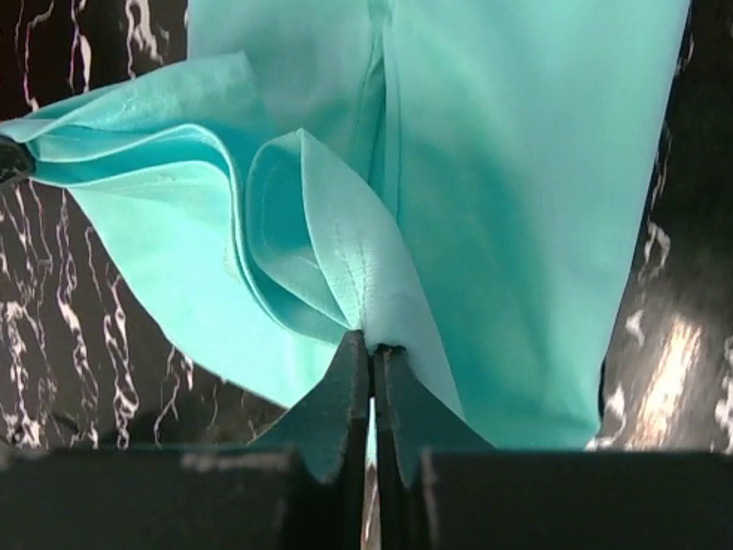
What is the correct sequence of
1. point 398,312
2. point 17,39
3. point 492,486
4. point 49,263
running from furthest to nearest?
point 49,263, point 17,39, point 398,312, point 492,486

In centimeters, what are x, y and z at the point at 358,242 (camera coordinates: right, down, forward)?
(-0.2, -0.9, 16.2)

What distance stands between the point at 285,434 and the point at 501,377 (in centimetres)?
16.8

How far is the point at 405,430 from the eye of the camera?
0.085 metres

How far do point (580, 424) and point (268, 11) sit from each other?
22.2 centimetres

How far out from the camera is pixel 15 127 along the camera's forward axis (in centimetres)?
22.4

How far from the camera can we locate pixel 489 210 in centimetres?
22.4

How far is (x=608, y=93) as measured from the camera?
19.7 cm

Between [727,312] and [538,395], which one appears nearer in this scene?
[727,312]

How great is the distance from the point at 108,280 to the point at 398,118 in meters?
0.260

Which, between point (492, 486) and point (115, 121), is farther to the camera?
point (115, 121)

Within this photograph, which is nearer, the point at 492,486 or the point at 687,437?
the point at 492,486

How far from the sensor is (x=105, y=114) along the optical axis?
212 millimetres

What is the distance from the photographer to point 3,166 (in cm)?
21.5

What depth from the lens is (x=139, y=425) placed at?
1.390ft

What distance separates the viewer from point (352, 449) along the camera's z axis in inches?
3.09

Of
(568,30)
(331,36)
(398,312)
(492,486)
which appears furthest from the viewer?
(331,36)

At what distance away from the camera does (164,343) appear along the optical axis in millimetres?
382

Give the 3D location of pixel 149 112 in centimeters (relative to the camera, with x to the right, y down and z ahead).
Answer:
(-7.8, -5.9, 21.1)

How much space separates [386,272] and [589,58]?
0.110 m

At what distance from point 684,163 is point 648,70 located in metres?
0.034

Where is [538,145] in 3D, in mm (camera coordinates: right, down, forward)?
(62, -47, 210)

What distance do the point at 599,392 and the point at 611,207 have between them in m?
0.077
